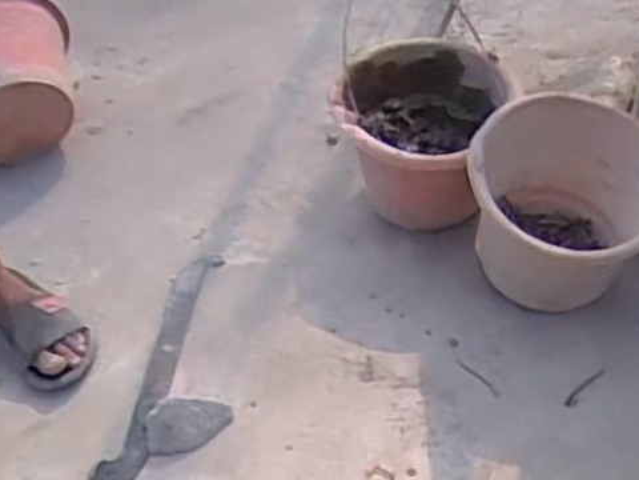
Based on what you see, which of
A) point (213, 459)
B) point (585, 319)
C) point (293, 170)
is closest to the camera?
point (213, 459)

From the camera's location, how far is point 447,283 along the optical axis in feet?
4.39

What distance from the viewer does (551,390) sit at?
118.2 centimetres

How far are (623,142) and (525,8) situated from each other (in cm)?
70.5

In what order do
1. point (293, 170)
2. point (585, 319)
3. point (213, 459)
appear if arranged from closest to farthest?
point (213, 459), point (585, 319), point (293, 170)

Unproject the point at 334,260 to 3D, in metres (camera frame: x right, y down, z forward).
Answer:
(0.024, 0.032, 1.381)

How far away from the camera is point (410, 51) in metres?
1.45

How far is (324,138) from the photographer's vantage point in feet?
5.28

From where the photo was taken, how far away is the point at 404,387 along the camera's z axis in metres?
1.20

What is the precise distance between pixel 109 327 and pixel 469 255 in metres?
0.55

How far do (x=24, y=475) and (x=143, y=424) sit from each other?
16.2 centimetres

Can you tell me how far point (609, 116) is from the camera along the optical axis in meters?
1.26

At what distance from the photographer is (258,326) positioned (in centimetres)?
131.0

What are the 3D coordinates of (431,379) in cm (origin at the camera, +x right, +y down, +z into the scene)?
(15.4, 19.0, 121.1)

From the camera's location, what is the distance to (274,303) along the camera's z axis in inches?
52.61

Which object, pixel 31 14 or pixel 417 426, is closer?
pixel 417 426

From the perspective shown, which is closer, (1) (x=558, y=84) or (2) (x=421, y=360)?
(2) (x=421, y=360)

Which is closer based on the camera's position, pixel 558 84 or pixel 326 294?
pixel 326 294

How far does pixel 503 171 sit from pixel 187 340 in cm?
52.6

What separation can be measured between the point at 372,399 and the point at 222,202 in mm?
489

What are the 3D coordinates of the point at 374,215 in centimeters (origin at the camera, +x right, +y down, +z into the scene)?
(9.0, -4.0, 144.0)

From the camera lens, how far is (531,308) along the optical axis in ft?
4.22

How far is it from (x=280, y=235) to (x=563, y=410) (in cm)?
53.4
